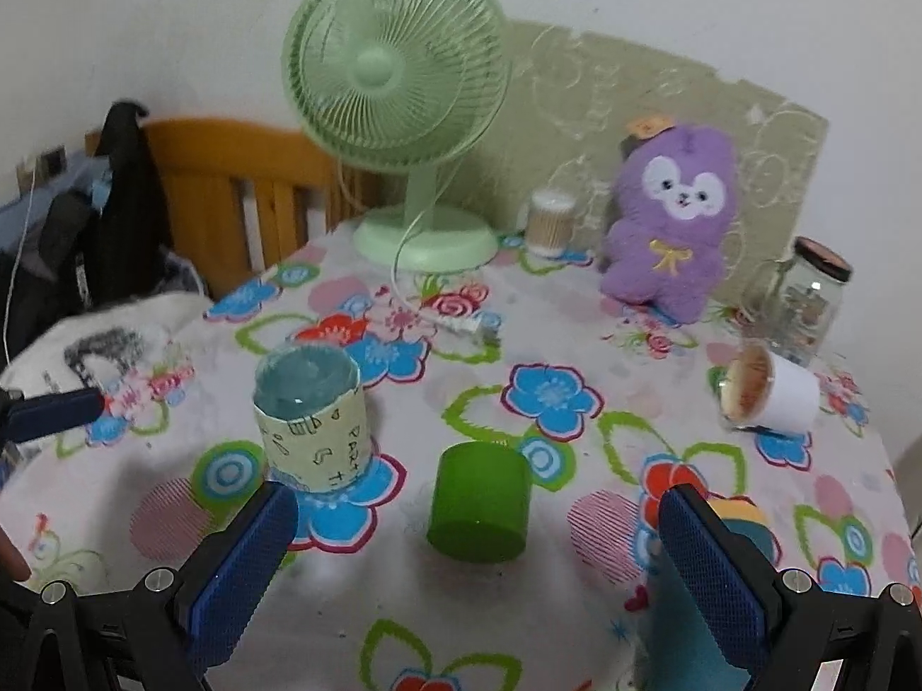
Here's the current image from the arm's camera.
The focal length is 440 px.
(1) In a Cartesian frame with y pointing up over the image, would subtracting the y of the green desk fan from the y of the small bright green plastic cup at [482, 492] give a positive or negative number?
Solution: negative
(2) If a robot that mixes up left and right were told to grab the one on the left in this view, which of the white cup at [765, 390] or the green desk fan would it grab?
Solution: the white cup
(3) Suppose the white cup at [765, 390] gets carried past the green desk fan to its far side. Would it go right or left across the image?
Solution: left
